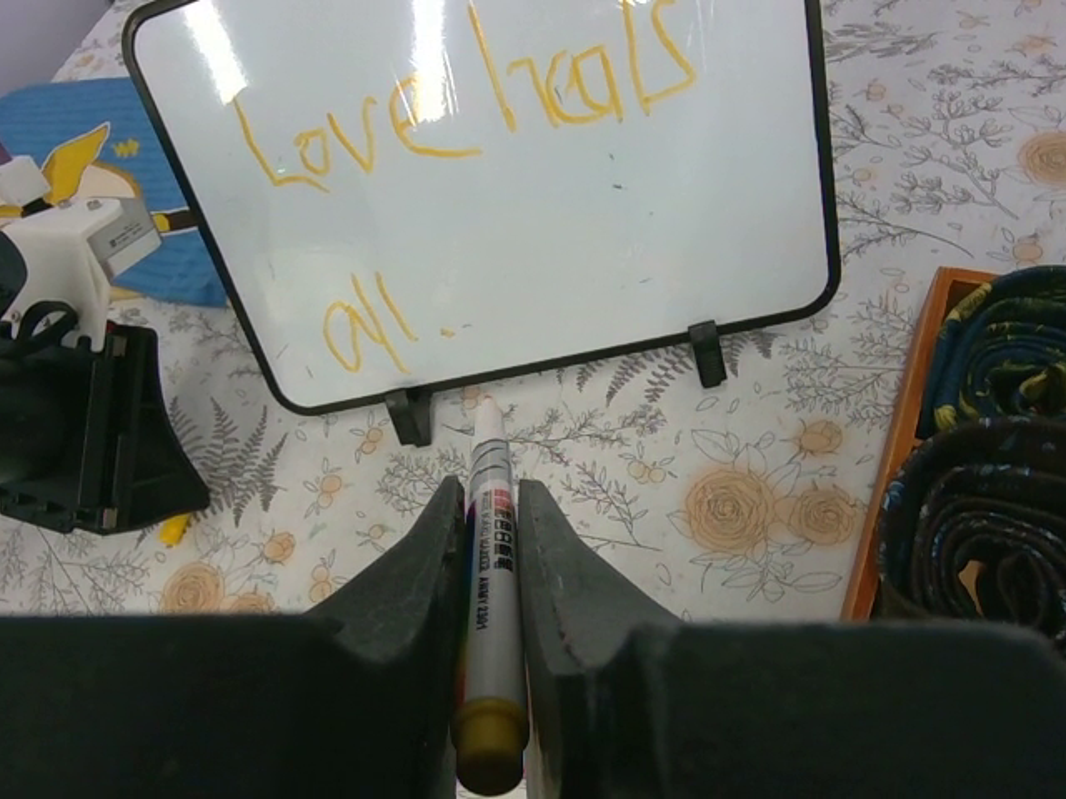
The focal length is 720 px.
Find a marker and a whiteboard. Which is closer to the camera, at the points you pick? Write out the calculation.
Marker: pixel (488, 573), depth ≈ 11.2 cm
Whiteboard: pixel (653, 215), depth ≈ 33.2 cm
Depths: 11.2 < 33.2
Closer: marker
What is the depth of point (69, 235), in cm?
30.8
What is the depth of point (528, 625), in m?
0.094
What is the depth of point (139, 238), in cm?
33.6
